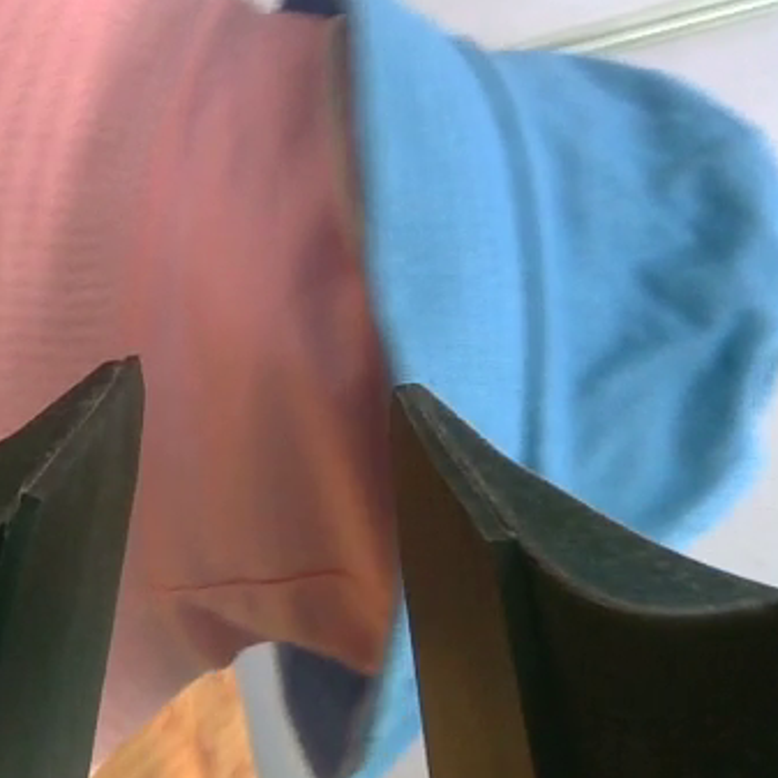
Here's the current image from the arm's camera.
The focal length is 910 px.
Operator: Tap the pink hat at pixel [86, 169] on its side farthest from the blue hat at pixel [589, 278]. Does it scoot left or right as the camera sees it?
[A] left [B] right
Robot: B
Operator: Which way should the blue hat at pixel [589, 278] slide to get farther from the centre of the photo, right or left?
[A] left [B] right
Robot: B
